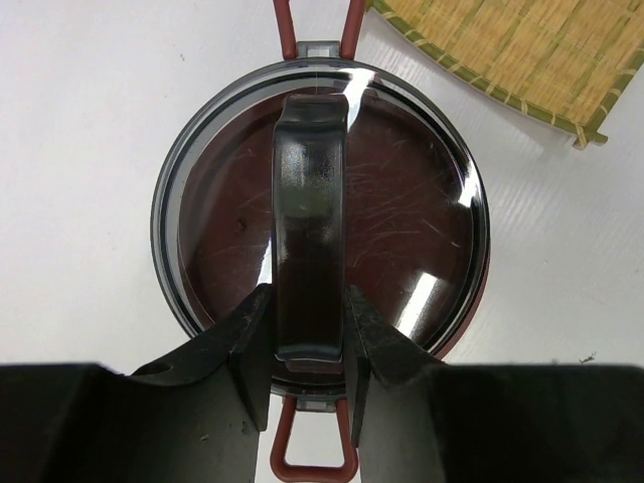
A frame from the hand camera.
The camera depth at the surface at 334,150 is 12.6 centimeters.
The surface at 249,40 sits 33.3 centimeters from the camera.
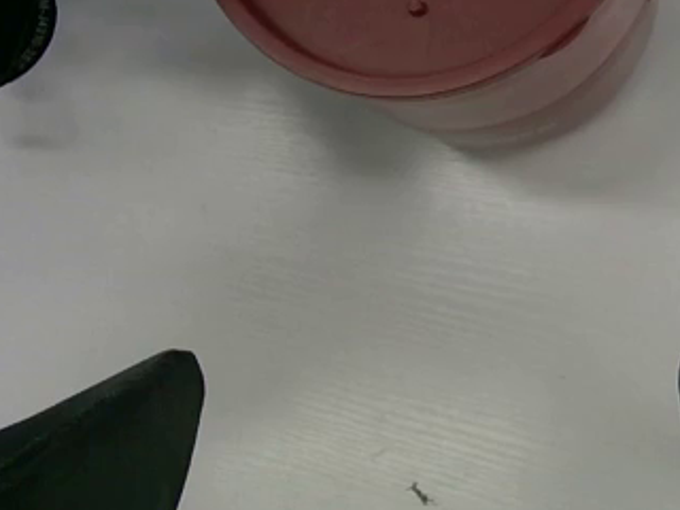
The camera depth at the surface at 256,285 is 44.2 centimeters.
The surface at 598,120 sits 37.8 centimeters from the camera.
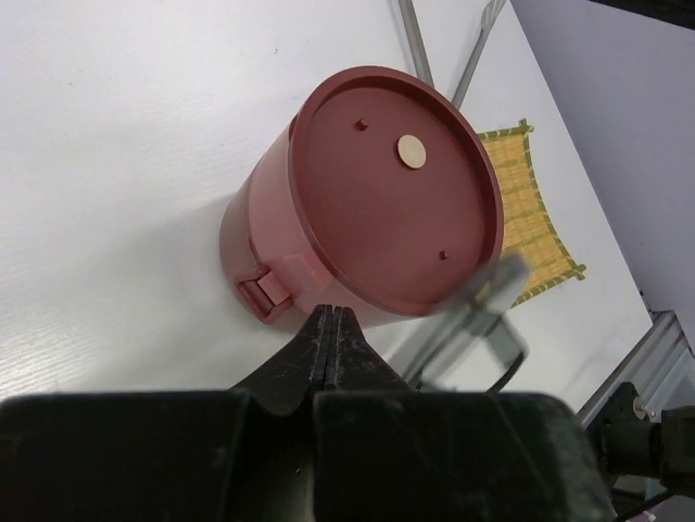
The camera depth at the surface at 397,25 is 50.4 centimeters.
The surface at 65,91 sits 30.4 centimeters from the camera.
